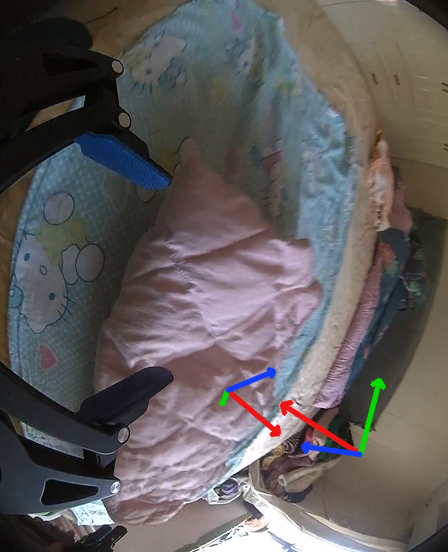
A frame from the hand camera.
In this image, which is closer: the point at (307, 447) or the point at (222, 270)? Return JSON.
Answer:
{"answer": "point at (222, 270)"}
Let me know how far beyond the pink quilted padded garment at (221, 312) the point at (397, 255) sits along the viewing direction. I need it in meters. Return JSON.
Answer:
{"answer_m": 0.843}
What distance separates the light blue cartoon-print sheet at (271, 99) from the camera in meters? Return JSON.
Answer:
{"answer_m": 0.231}
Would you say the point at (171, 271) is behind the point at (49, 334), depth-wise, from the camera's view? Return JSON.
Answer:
{"answer": false}
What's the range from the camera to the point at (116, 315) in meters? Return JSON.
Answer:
{"answer_m": 0.131}
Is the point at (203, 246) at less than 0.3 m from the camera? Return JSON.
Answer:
{"answer": true}
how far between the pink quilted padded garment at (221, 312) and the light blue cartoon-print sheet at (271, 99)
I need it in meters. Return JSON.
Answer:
{"answer_m": 0.296}
